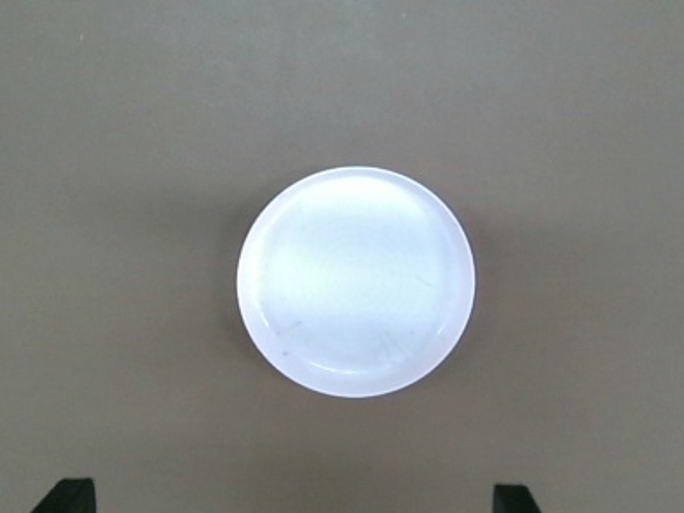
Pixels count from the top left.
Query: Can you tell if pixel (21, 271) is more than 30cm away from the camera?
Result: Yes
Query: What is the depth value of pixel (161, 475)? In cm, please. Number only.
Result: 57.8
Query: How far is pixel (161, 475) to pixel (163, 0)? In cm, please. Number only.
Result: 38.6
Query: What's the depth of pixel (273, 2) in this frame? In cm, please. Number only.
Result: 50.0
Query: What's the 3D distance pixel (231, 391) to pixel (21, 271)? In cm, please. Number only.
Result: 19.4
